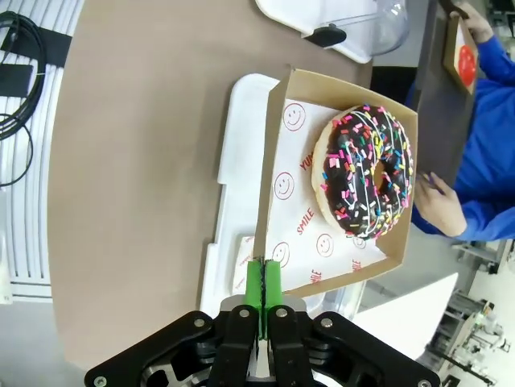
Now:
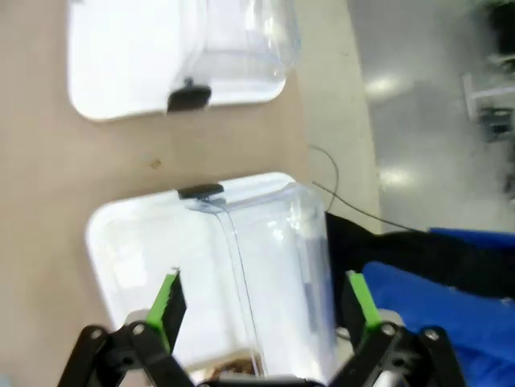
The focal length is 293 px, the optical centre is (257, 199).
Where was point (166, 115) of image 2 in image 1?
[303, 38]
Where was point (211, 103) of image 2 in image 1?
[333, 47]
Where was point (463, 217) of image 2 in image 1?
[410, 240]
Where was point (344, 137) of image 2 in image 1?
hidden
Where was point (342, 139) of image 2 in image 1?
hidden
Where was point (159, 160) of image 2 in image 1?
[290, 65]
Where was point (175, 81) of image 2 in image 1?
[315, 21]
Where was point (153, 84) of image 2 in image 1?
[303, 15]
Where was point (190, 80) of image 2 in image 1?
[338, 26]
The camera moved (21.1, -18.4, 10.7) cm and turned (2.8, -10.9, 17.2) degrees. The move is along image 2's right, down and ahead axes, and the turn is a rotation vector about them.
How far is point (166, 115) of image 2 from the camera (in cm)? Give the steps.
In image 1: (303, 38)
Lens distortion: too large to triangulate
Depth by eye ≈ 37.4 cm
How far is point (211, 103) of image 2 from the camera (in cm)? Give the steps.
In image 1: (333, 47)
Lens distortion: too large to triangulate
Depth by eye ≈ 37.8 cm
